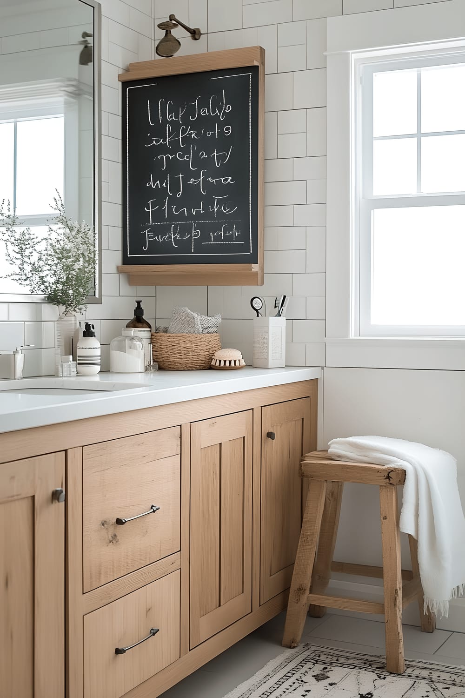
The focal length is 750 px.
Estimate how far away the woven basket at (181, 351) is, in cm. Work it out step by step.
Edges: (151, 347), (221, 348)
Physical span parallel to the image plane ≈ 27.6 cm
Apparent span = √((221 − 151)² + (348 − 347)²) = 70 px
Distance = focal length × physical span / apparent span = 750 × 27.6 / 70 = 295.7 cm
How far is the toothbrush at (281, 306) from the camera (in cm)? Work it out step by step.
Edges: (283, 294), (278, 317)
Physical span parallel to the image plane ≈ 9.4 cm
Apparent span = √((283 − 278)² + (317 − 294)²) = 24 px
Distance = focal length × physical span / apparent span = 750 × 9.4 / 24 = 293.8 cm
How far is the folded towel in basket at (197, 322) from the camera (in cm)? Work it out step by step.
Edges: (170, 320), (221, 322)
Physical span parallel to the image plane ≈ 20.8 cm
Apparent span = √((221 − 170)² + (322 − 320)²) = 51 px
Distance = focal length × physical span / apparent span = 750 × 20.8 / 51 = 305.9 cm
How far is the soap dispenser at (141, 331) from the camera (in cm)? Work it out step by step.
Edges: (137, 300), (146, 369)
Physical span parallel to the image plane ≈ 27.9 cm
Apparent span = √((146 − 137)² + (369 − 300)²) = 70 px
Distance = focal length × physical span / apparent span = 750 × 27.9 / 70 = 298.9 cm
